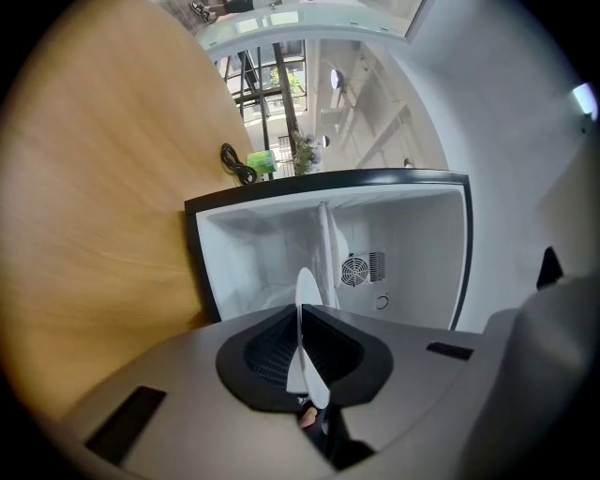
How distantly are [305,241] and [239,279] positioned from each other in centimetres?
19.1

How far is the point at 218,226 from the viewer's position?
204 mm

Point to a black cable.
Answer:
(235,166)

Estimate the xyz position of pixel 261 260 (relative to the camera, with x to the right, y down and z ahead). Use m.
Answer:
(-0.096, 0.063, 0.364)

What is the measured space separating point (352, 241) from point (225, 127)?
1.595 ft

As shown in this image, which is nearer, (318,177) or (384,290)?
(318,177)

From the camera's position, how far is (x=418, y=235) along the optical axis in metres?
0.267

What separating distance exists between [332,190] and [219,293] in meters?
0.214

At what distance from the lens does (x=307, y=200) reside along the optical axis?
0.170 meters

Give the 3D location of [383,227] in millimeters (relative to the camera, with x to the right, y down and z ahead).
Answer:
(241, -26, 361)

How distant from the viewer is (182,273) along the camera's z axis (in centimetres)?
17.3

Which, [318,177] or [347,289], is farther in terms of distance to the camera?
[347,289]

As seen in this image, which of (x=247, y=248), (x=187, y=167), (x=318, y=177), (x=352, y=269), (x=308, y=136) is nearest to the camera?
(x=318, y=177)

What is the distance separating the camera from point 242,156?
43.8 centimetres

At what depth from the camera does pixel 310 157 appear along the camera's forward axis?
0.538 meters

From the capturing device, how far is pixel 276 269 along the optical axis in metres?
0.388

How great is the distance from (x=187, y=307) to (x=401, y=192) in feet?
1.169

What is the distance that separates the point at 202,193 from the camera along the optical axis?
0.237 meters
